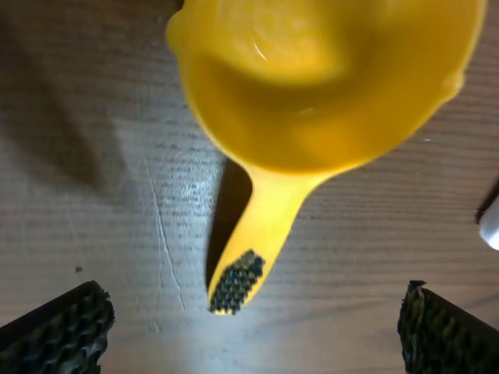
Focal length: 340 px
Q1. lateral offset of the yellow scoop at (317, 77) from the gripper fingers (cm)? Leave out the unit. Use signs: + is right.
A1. 1.8

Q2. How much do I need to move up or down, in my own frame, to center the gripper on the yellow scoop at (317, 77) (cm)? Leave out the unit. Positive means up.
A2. 5.7

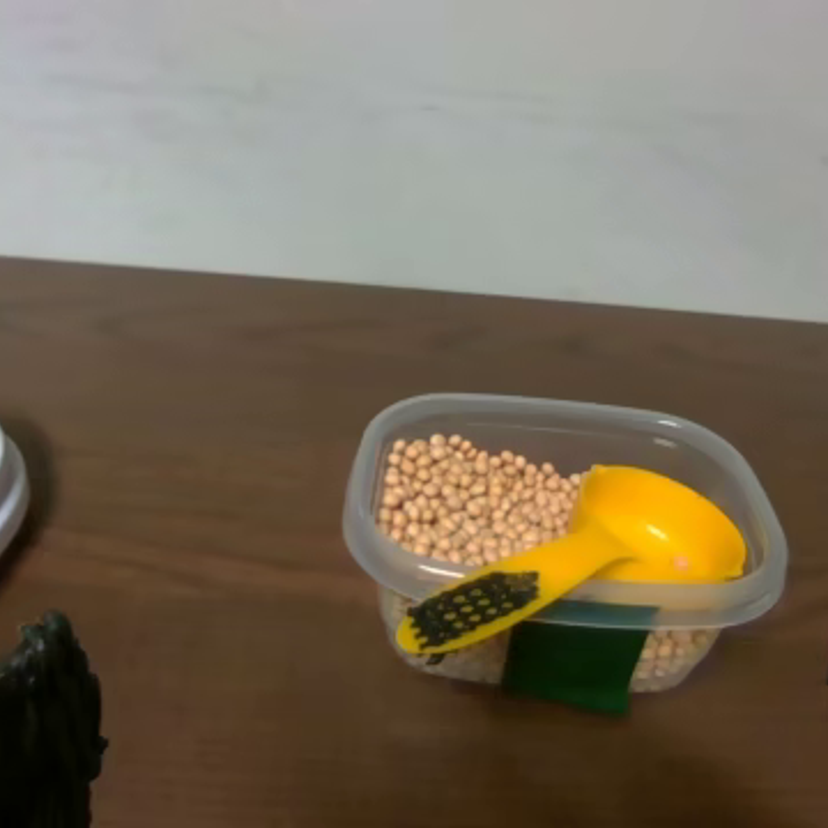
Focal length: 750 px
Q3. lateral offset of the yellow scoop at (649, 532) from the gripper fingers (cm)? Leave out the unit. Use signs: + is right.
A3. 8.1

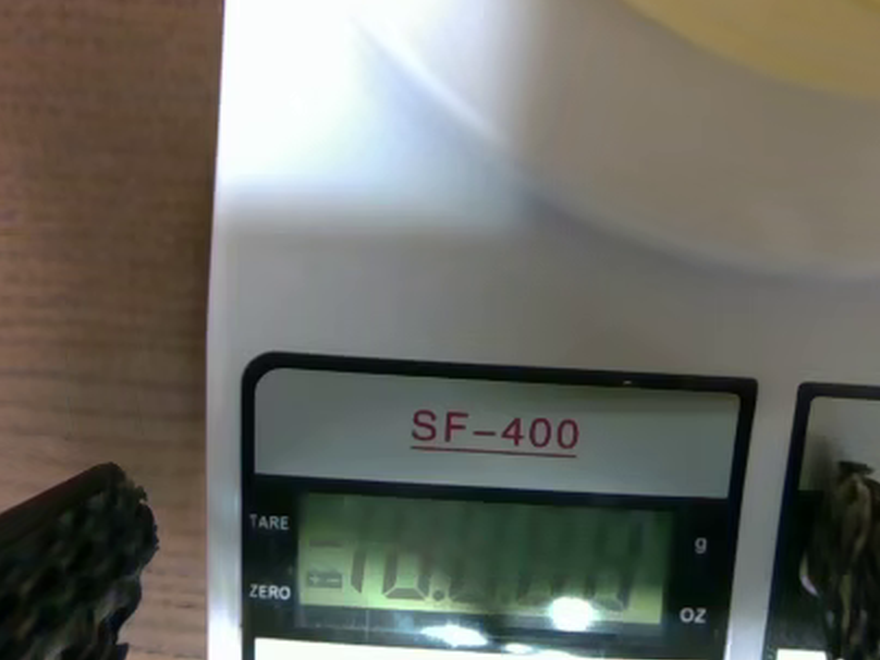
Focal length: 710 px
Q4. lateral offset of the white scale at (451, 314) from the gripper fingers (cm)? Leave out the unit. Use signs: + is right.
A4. -0.4

